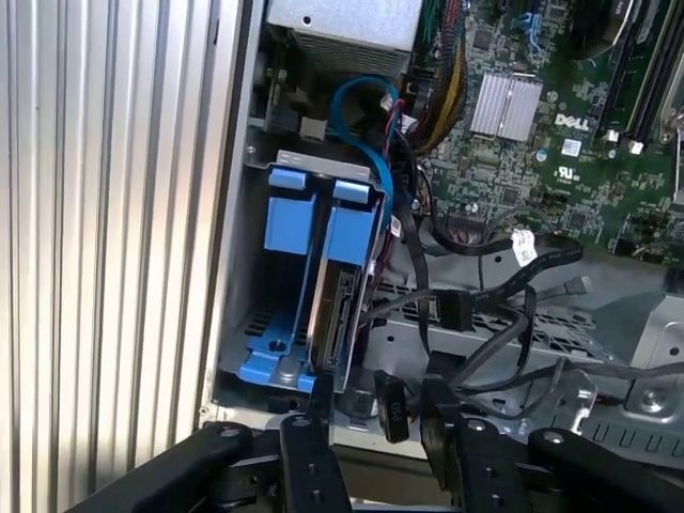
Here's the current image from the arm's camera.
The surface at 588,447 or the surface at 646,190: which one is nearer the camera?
The surface at 588,447.
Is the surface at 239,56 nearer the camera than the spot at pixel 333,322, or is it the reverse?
The surface at 239,56.
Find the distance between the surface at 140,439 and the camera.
16.8 inches.
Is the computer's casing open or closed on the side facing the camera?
Open, with the interior exposed.
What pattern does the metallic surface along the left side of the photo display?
It displays parallel ridges running roughly vertically.
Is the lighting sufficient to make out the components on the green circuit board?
Yes, the circuit board is lit well enough for its components to be made out.
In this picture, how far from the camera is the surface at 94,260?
15.0 inches.
